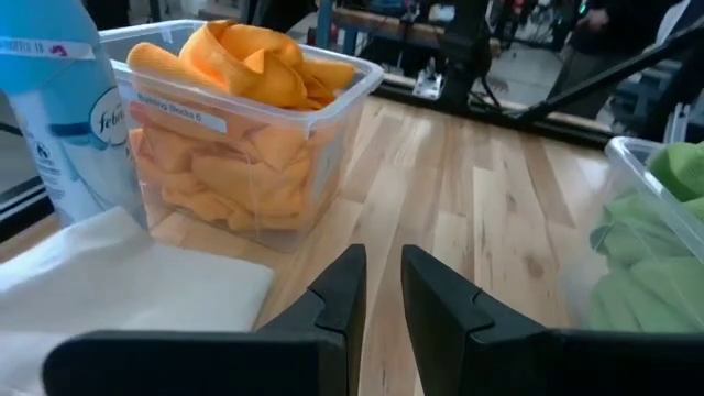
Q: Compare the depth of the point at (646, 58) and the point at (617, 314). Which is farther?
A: the point at (646, 58)
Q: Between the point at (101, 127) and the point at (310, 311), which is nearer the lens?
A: the point at (310, 311)
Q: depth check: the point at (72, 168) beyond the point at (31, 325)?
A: yes
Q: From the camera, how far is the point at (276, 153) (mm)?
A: 271 mm
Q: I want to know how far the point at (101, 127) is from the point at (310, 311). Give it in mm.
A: 245 mm
